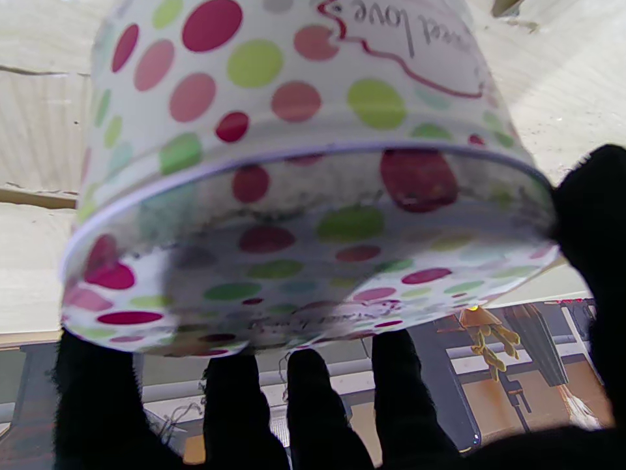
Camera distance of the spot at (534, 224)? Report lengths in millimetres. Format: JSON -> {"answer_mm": 65}
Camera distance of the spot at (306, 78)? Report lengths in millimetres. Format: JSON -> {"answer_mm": 61}
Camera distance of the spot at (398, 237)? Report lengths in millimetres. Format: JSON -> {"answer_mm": 66}
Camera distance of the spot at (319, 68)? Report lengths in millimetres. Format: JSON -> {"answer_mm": 62}
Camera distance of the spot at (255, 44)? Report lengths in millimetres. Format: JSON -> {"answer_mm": 64}
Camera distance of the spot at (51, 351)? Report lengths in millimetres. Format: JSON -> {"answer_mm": 406}
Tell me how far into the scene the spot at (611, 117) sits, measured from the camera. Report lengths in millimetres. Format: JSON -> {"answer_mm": 164}
